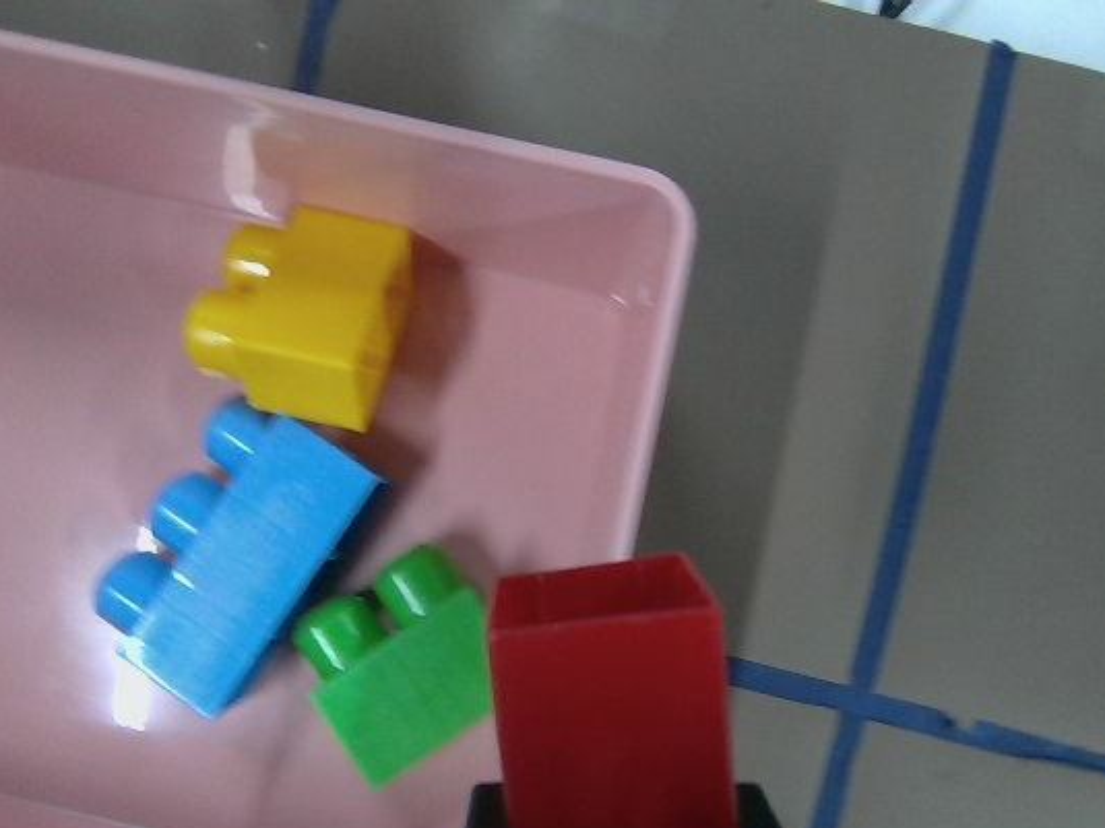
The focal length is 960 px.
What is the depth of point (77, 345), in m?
0.333
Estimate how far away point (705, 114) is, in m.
0.327
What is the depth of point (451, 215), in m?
0.288
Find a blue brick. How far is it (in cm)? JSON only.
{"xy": [255, 537], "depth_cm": 30.1}
